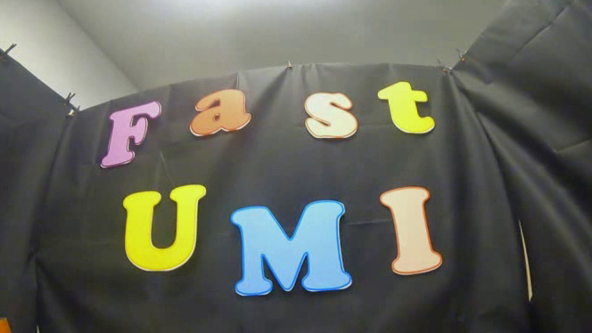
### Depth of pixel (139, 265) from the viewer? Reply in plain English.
From the viewpoint of this photo, pixel (139, 265) is 81.7cm away.

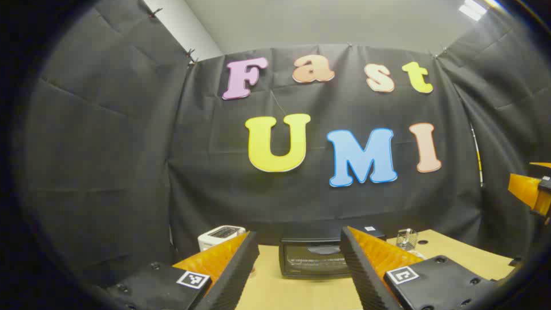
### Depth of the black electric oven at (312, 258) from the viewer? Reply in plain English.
From the viewpoint of this photo, the black electric oven at (312, 258) is 51.4cm away.

